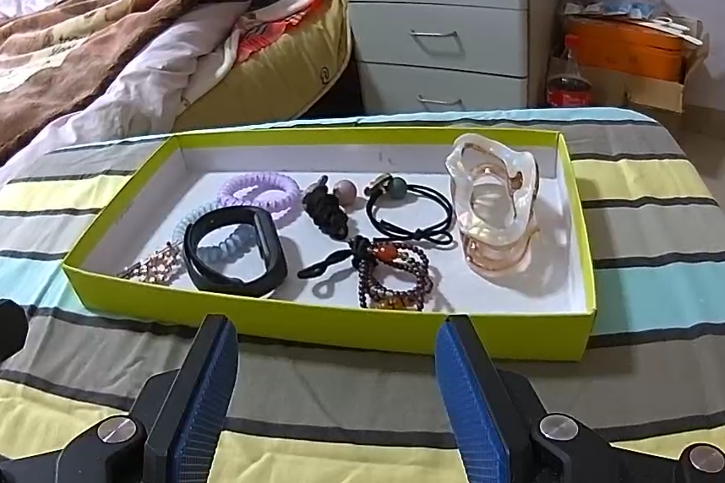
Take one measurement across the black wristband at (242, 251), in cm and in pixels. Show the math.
Real size ≈ 5.2 cm
Endpoints: (187, 268), (280, 240)
Size in pixels = √((280 - 187)² + (268 - 240)²) = 97 px
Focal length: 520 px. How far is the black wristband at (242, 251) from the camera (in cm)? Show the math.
Depth = focal length × real size / size in pixels = 520 × 5.2 / 97 = 27.9 cm
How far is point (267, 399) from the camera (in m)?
0.22
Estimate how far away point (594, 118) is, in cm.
37.3
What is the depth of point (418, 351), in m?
0.23
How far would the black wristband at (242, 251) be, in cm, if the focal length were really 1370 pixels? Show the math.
Depth = focal length × real size / size in pixels = 1370 × 5.2 / 97 = 73.4 cm
